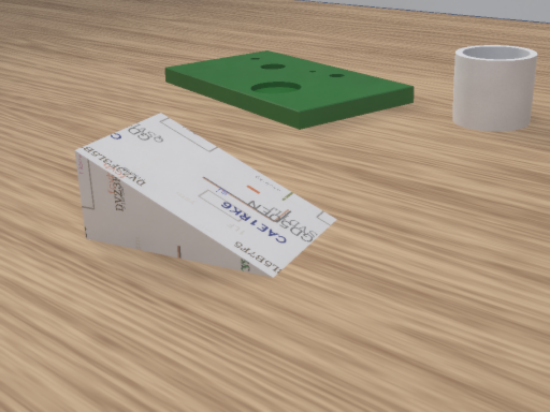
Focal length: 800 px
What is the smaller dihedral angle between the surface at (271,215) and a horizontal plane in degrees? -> 24
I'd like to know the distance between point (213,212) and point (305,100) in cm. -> 16.5
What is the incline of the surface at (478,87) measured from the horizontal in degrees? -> 90
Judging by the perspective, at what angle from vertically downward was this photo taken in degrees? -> 68
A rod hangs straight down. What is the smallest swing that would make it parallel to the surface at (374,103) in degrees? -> 0
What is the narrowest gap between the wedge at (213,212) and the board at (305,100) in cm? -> 10.0
